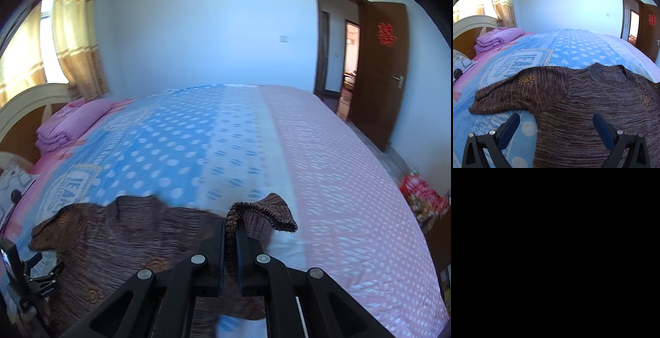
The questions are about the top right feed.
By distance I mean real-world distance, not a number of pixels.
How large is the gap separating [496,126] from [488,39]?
913mm

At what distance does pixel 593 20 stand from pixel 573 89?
6.924 ft

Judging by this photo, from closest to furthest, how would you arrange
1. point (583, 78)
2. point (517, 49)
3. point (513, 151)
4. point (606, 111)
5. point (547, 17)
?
point (513, 151), point (606, 111), point (583, 78), point (517, 49), point (547, 17)

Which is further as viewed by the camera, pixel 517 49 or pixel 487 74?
pixel 517 49

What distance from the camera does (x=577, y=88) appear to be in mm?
208

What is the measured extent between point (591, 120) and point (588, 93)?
0.227 feet

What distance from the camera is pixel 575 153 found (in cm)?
10.5

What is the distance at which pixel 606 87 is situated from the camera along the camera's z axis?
0.683 ft

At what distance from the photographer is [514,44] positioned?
1.843 ft

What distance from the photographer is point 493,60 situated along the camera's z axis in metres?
0.394

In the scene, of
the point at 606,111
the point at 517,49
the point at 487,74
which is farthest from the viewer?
the point at 517,49

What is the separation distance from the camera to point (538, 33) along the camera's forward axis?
0.843 meters

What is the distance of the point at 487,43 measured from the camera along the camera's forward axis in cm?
60.8

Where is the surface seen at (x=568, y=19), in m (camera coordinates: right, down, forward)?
(0.273, -1.447, 1.574)

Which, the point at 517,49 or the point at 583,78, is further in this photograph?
the point at 517,49

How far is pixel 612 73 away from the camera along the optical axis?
0.248m

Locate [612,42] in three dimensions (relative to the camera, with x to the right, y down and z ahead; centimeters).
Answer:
(47.6, -36.0, 57.6)

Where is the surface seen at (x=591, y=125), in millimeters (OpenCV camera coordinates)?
(65, 77, 139)

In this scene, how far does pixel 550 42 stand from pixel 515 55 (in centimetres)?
24.3

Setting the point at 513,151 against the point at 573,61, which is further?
the point at 573,61

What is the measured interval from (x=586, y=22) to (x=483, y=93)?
7.097ft

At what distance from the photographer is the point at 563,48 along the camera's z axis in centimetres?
41.6

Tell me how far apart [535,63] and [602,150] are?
0.322 meters
